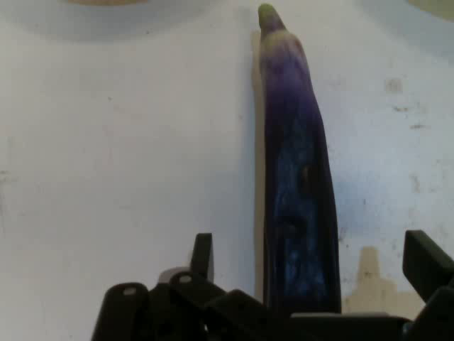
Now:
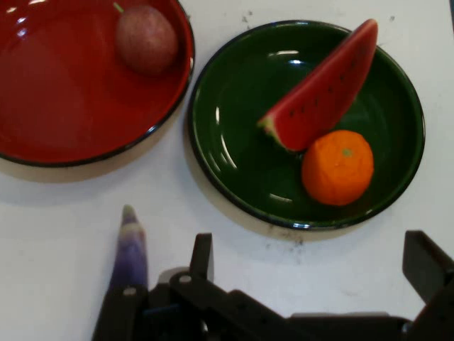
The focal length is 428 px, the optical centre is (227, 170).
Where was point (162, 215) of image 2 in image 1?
[312, 22]
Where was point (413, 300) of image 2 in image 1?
out of view
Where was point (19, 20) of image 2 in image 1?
out of view
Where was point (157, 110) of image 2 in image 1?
out of view
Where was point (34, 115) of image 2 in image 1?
out of view
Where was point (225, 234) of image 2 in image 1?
[419, 35]
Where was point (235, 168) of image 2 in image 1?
out of view
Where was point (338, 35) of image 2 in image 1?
out of view
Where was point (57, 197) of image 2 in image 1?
[152, 22]
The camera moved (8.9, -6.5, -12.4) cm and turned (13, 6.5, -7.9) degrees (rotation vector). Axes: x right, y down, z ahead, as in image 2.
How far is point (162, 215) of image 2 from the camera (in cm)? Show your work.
Same point in image 1: (312, 22)
Lens distortion: small
Without the rotation = (312, 22) rotated by (-13, -6.5, 7.9) degrees = (271, 135)
Disparity in x = 271 - 162 = 109 px
Pixels from centre = 271 - 227 = 44 px
Depth = (focal length * move right - pixels from centre * move ahead) / disparity = (428 * 8.9 - 44 * (-12.4)) / 109 = (3809.2 - (-545.6)) / 109 = 4354.8 / 109 = 40.0 cm
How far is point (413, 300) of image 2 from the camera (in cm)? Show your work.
Same point in image 1: out of view, so can't triangulate
Depth ≈ 37.8 cm
